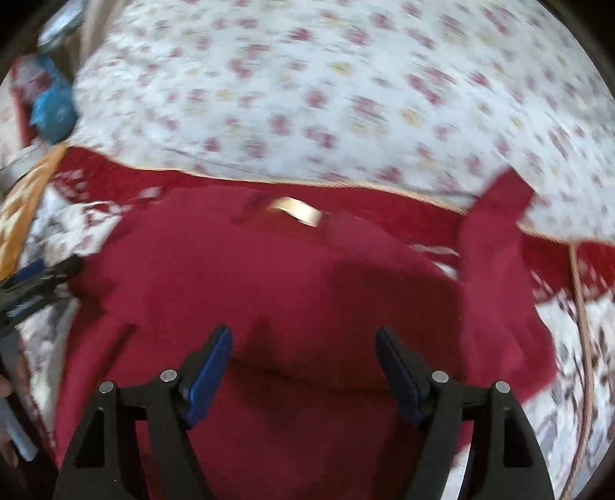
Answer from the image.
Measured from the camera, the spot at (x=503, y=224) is 8.9 inches away.
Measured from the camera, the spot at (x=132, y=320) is 5.7 inches away.
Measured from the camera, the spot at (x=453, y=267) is 7.7 inches away.
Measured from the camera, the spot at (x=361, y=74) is 8.5 inches away.
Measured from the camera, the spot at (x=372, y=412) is 4.6 inches away.
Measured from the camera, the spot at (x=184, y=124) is 11.7 inches away.
